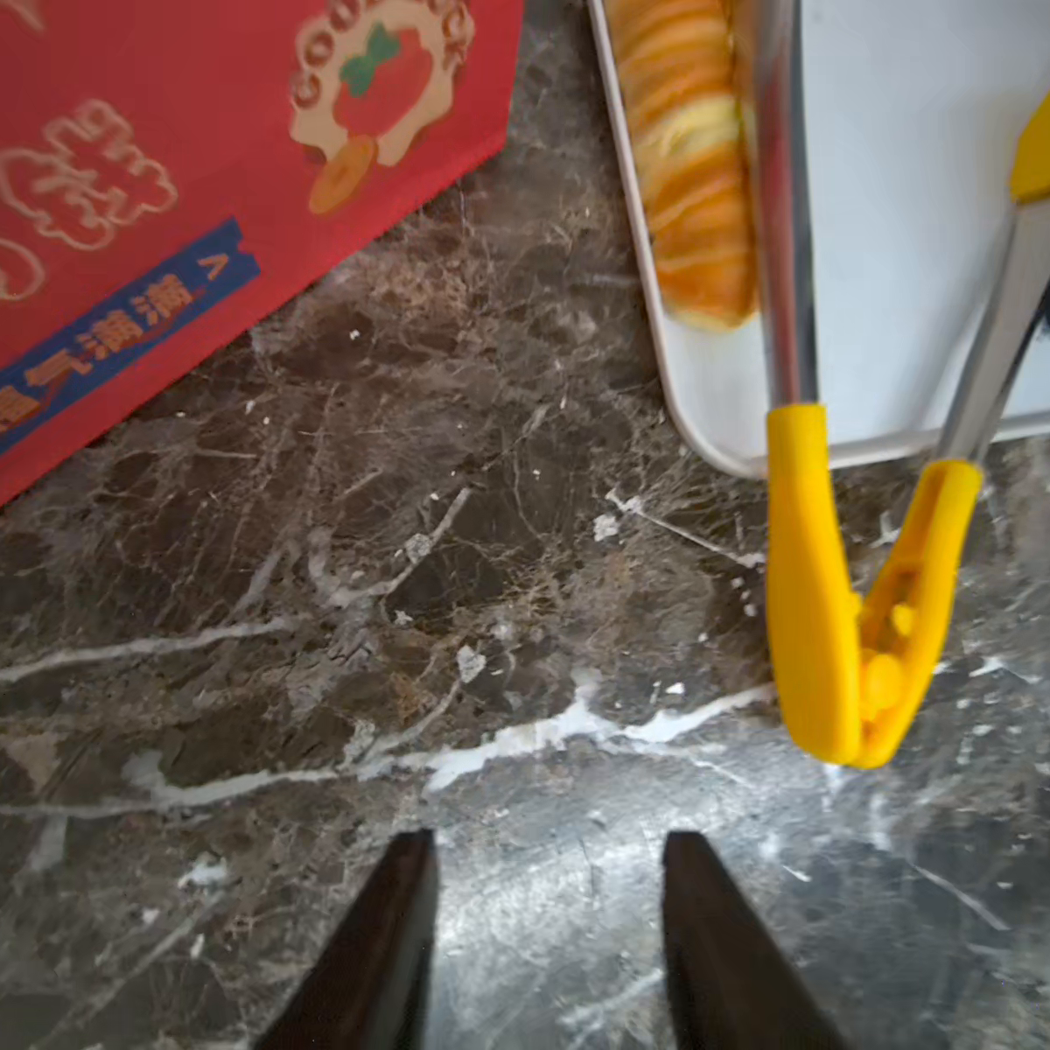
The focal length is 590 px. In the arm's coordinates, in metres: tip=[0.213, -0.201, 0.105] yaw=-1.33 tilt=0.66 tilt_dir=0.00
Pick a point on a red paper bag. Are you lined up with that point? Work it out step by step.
Red paper bag: pixel (32, 227)
Where the gripper would land if lowered vertically: (495, 744)
Gap right in the picture: about -0.098 m
Gap up in the picture: about 0.107 m
Picture right, in the arm's axes = (cos(yaw), sin(yaw)) = (cos(-1.33), sin(-1.33)) = (0.238, -0.971)
Picture up, in the arm's axes = (-sin(yaw), cos(yaw)) = (0.971, 0.238)
Move = gap right * picture right + gap up * picture up = -0.098 * (0.238, -0.971) + 0.107 * (0.971, 0.238) = (0.081, 0.121) m
New position = tip + move = (0.213, -0.201) + (0.081, 0.121) = (0.294, -0.080) m
Length of the move = sqrt(0.081^2 + 0.121^2) = 0.146 m
Lined up (within 0.02 m)? 0.146 >= 0.02, so no
